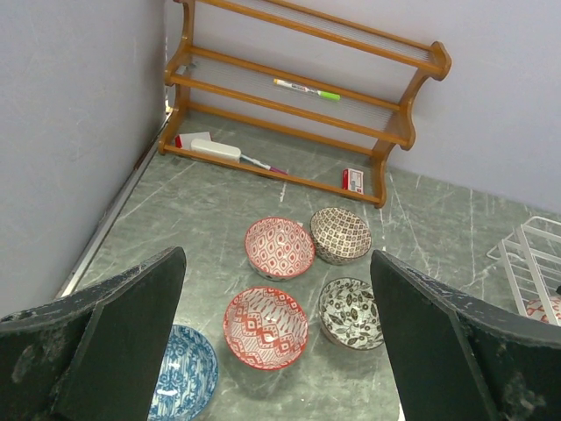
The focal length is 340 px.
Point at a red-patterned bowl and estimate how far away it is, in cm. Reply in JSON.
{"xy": [279, 246], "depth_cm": 61.3}
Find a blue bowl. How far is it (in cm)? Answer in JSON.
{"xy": [188, 379], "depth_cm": 44.6}
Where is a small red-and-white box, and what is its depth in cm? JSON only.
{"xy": [353, 177], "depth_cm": 77.6}
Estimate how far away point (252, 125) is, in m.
0.841
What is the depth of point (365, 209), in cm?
75.5
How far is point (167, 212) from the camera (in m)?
0.624
